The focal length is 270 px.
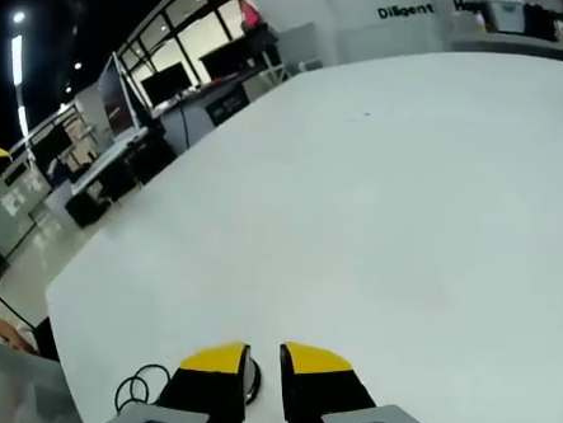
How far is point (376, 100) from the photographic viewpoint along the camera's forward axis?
481mm

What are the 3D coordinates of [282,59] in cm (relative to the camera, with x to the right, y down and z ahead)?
(2.9, -136.3, 212.7)

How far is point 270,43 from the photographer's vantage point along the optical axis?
79.13 inches

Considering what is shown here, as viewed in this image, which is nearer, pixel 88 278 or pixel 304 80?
pixel 88 278

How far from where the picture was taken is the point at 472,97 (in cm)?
36.1

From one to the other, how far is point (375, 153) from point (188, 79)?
2712 mm

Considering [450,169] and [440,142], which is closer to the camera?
[450,169]

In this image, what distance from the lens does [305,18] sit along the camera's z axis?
177.7cm

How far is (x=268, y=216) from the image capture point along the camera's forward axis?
308 millimetres

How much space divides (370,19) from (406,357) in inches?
89.42

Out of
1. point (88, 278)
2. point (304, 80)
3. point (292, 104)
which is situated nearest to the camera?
point (88, 278)

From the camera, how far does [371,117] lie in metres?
0.425

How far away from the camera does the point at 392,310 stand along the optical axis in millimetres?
165

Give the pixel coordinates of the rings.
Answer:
(142,386)

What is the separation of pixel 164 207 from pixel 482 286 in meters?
0.471

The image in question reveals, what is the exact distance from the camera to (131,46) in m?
3.444

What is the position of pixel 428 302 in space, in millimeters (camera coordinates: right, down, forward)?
(102, 62, 157)

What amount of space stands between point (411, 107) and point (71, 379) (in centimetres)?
64.0
